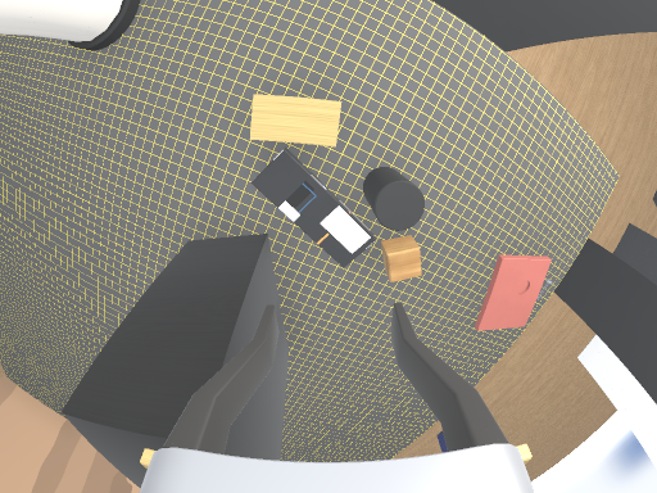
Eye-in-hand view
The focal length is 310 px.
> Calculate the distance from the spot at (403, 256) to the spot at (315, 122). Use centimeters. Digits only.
14
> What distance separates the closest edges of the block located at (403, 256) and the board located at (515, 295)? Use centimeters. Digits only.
10
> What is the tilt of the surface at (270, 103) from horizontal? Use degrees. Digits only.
0
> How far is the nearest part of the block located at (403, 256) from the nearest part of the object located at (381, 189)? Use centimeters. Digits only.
3
